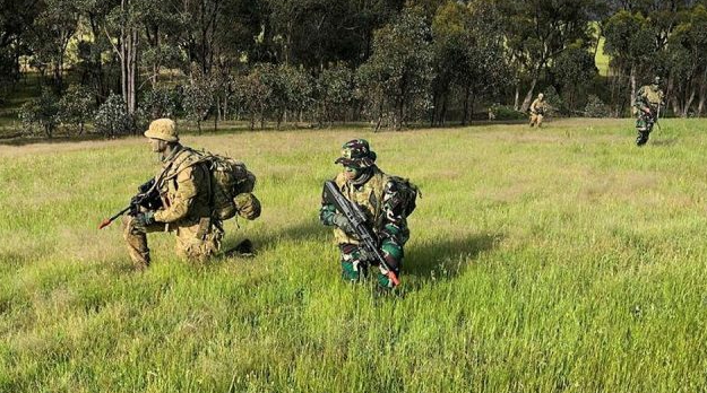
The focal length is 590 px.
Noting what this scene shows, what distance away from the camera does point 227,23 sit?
147ft

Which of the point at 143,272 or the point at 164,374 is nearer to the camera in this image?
the point at 164,374

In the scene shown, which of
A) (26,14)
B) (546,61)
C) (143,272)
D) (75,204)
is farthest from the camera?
(546,61)

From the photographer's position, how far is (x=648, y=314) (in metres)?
4.83

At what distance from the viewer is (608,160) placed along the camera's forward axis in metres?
16.0

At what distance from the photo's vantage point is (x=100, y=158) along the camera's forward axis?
18092mm

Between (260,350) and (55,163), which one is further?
(55,163)

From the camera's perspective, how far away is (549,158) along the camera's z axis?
1705 centimetres

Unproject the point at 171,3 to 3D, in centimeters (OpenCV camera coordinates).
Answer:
(-1300, -1375, 4187)

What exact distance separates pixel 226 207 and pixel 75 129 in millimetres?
28319

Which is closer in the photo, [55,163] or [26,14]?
[55,163]

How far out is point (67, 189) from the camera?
1265cm

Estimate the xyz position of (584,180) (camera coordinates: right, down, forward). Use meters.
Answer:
(5.09, -0.36, 13.07)

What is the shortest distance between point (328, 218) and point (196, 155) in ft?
6.07

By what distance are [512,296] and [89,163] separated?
15024mm

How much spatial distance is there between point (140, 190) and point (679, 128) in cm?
2584

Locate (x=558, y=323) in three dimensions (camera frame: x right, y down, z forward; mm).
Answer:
(1626, 1012, 4673)

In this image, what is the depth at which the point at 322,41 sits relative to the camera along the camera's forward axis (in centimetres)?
4860

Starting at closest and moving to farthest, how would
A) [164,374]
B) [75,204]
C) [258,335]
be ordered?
[164,374], [258,335], [75,204]

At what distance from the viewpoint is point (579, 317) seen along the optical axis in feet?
15.8

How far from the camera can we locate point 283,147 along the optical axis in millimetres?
21419

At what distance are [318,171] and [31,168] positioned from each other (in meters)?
7.90

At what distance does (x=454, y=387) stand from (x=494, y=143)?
19064 mm
